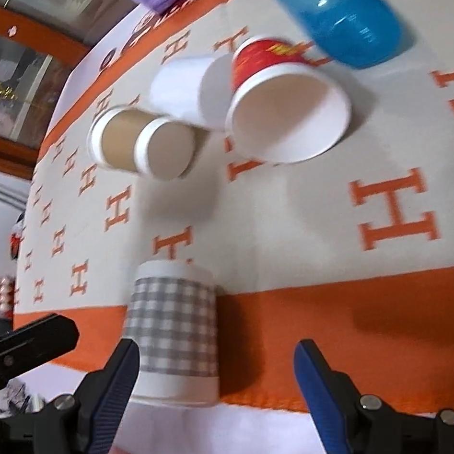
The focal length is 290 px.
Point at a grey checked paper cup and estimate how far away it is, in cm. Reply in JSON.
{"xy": [171, 322], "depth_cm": 16.1}
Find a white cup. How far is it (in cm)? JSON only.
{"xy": [190, 89], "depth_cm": 18.4}
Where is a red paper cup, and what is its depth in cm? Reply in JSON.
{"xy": [288, 112], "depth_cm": 15.7}
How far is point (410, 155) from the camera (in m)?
0.135
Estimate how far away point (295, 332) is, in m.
0.167
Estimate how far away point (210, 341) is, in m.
0.172
